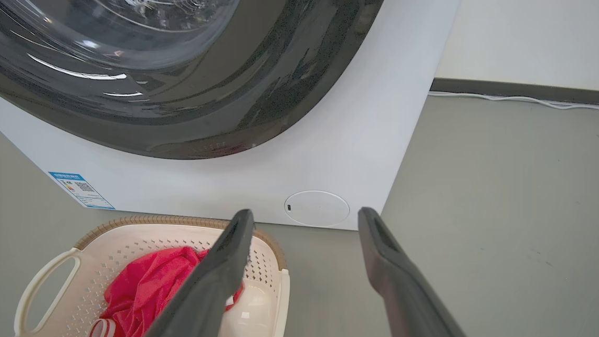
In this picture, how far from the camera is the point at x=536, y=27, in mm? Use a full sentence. The point at x=536, y=27 lies at roughly 554 millimetres from the camera.
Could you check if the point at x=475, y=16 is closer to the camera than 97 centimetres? Yes
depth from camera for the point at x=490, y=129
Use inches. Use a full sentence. The depth of the point at x=490, y=129 is 24.9 inches.
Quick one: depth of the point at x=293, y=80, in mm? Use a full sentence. The point at x=293, y=80 lies at roughly 207 millimetres from the camera.
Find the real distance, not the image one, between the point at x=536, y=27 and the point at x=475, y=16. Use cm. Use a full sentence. The estimated distance from the point at x=475, y=16 to the point at x=536, y=27 is 14.7 centimetres.
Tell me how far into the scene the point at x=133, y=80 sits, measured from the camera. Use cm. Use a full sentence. In this image, the depth of the point at x=133, y=80 is roughly 25.8 centimetres.
